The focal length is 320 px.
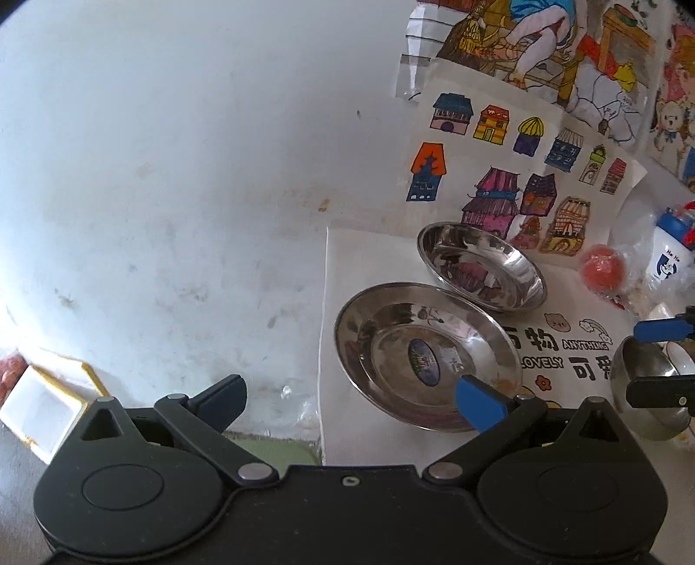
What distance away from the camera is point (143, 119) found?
301mm

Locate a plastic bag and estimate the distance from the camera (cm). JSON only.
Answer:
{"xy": [602, 271], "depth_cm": 37.4}

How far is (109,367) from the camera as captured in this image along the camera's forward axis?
0.634 metres

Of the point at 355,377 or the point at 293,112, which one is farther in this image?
the point at 293,112

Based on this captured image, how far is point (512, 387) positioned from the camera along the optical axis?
0.752 ft

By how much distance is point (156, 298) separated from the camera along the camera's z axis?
49.3 centimetres

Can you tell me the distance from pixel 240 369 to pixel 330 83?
20.66 inches

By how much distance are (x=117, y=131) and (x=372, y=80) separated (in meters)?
0.335

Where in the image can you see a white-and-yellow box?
(43, 404)

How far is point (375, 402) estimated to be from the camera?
20.9 cm

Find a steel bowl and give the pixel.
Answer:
[645, 423]

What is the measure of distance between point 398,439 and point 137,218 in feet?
1.479

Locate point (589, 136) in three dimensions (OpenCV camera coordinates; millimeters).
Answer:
(324, -222, 312)

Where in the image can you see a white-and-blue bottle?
[671,257]

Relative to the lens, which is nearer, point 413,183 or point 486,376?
point 486,376

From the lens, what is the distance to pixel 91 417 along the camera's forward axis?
0.067m

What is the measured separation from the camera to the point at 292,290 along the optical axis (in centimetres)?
48.2

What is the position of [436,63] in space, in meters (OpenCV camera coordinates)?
(0.092, -0.256, 0.277)

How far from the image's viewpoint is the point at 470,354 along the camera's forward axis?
278 millimetres

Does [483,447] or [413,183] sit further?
[413,183]

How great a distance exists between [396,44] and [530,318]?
13.40 inches
